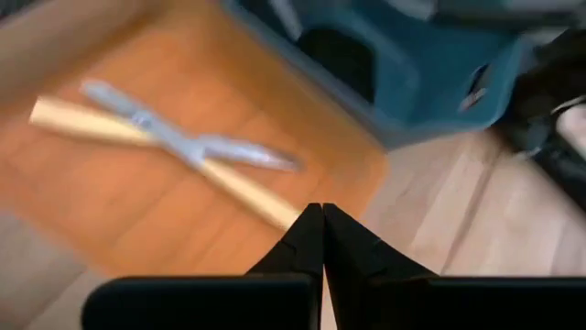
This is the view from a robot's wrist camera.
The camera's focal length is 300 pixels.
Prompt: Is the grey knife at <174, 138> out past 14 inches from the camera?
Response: no

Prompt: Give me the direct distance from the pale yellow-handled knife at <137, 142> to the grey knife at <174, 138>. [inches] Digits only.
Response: 1.1

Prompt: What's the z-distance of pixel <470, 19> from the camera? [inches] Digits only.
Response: 10.6

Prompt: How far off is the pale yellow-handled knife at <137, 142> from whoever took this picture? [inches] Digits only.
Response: 9.5

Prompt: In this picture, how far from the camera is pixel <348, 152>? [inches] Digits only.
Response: 10.5

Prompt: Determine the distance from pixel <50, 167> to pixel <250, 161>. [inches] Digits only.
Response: 5.9

